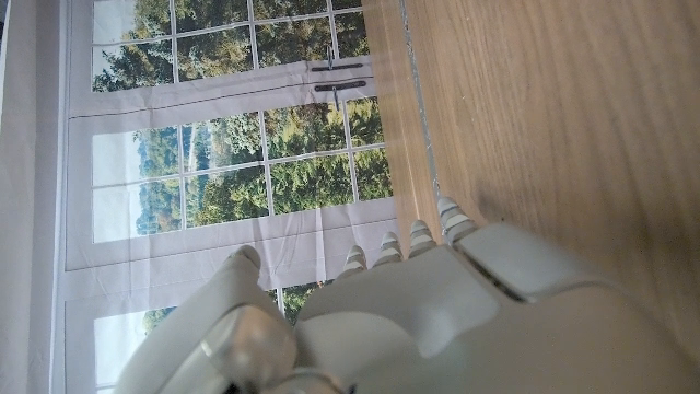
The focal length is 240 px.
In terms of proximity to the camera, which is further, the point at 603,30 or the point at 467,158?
the point at 467,158

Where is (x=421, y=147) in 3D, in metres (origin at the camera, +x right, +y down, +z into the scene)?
(0.104, -0.070, 0.329)

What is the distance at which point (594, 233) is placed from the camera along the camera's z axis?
0.113m

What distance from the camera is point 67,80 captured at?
0.591m

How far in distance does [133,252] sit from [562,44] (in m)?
0.730

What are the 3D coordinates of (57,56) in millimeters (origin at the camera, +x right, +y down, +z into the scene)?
(-708, -333, 601)

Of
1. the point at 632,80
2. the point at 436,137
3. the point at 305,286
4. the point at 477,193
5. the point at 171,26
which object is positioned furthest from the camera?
the point at 171,26

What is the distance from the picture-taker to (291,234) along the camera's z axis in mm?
551

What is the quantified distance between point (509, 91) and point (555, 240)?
8.7 cm

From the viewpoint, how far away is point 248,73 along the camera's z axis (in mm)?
592

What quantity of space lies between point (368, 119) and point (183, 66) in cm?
47.1

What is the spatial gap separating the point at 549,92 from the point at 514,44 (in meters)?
0.039

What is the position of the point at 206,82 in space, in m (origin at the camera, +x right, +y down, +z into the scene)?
(-0.337, -0.270, 0.593)

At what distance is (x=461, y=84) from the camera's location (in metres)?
0.209

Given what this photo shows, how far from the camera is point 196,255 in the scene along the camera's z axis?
539 millimetres

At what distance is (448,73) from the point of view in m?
0.228

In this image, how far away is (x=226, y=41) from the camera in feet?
1.983

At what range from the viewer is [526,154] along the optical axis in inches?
5.82

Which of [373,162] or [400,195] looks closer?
[400,195]

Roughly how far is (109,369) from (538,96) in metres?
0.794

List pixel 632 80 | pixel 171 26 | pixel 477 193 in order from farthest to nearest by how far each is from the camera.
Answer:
pixel 171 26
pixel 477 193
pixel 632 80

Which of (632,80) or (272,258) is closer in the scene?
(632,80)

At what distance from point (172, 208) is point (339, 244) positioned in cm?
38.8
